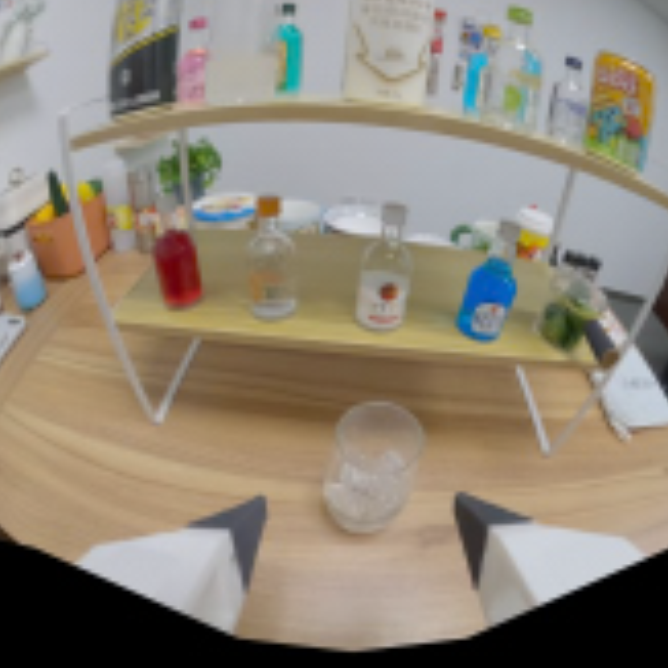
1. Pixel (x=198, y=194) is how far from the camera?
about 130.4 cm
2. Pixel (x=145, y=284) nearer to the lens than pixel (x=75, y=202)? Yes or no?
no
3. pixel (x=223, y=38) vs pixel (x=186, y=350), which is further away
pixel (x=186, y=350)
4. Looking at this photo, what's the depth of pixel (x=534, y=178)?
about 175.8 cm
